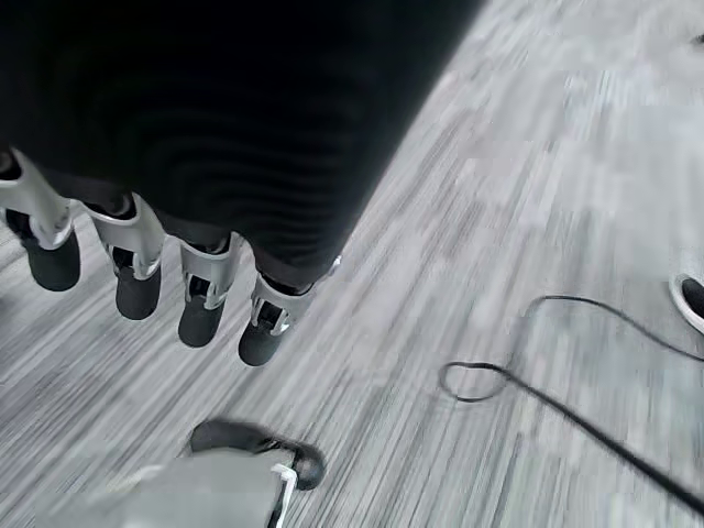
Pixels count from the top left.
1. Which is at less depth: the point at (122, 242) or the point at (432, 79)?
The point at (432, 79)
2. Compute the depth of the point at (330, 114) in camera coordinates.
4.7 centimetres
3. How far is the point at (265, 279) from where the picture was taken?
9.9 centimetres
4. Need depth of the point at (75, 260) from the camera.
13.5 centimetres
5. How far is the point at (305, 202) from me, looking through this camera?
6.1 centimetres
